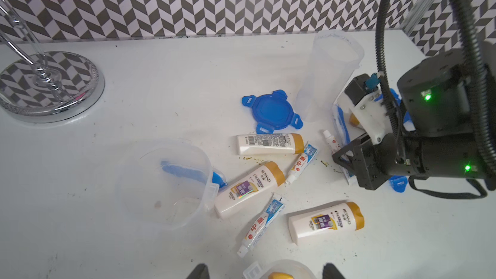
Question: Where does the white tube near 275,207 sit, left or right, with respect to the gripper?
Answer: right

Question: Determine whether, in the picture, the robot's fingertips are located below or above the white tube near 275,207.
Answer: below

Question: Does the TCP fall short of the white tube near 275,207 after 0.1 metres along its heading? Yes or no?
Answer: yes

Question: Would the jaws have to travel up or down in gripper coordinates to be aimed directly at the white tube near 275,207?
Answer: down

